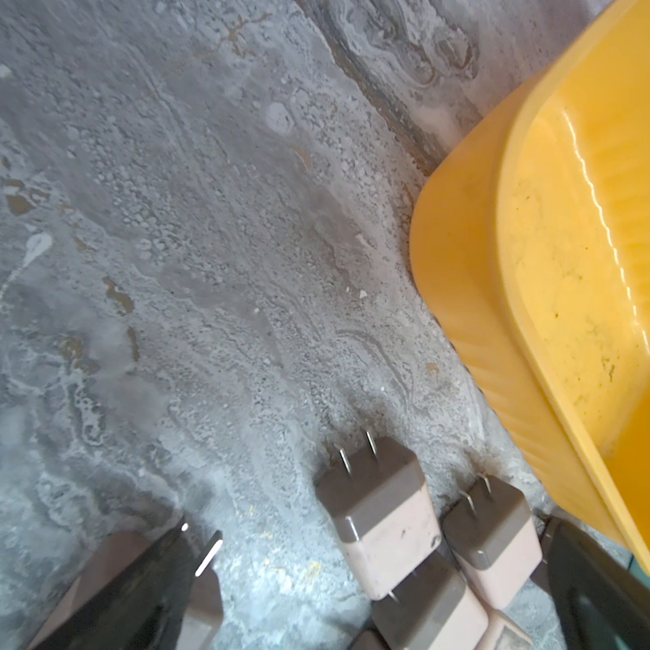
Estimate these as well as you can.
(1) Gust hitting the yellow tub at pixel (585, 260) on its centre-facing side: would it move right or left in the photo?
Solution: right
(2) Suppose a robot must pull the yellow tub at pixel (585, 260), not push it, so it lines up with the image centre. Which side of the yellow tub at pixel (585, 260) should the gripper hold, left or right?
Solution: left
